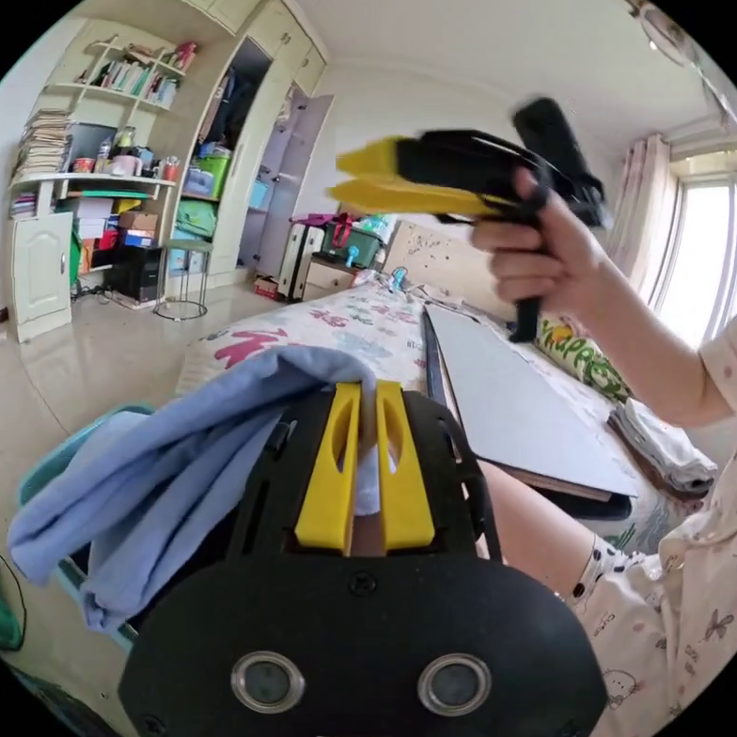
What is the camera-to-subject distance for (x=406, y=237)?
300.3 cm

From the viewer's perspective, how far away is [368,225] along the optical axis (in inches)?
108.90

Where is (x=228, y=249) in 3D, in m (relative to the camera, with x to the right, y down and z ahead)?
(-1.717, -1.476, 2.822)

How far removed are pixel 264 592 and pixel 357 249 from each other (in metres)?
3.095

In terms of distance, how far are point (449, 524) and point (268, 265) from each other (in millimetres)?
3995

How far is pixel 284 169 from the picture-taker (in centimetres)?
294.6

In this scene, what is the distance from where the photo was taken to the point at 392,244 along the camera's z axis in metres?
3.049

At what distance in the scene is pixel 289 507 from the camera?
66 millimetres

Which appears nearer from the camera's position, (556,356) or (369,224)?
(556,356)

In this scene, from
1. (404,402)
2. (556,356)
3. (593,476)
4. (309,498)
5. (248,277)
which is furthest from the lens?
(248,277)

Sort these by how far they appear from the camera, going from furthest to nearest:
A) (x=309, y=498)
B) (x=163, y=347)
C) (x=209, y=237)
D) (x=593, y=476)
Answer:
1. (x=209, y=237)
2. (x=163, y=347)
3. (x=593, y=476)
4. (x=309, y=498)

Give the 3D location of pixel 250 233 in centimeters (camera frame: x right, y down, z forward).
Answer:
(-165.5, -190.6, 324.6)

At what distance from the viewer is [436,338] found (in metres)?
1.096

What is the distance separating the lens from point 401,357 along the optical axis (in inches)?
32.13

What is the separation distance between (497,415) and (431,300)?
214.3 centimetres

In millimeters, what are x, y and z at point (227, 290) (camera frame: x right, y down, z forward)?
(-1753, -989, 2964)

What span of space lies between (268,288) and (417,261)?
1864mm

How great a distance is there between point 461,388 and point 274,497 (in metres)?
0.633

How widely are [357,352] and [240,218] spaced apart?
307.1 centimetres

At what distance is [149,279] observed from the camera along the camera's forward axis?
5.956 feet

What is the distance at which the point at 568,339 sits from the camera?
184.9 cm

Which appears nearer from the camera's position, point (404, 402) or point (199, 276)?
point (404, 402)

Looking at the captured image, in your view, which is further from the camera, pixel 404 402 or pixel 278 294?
pixel 278 294
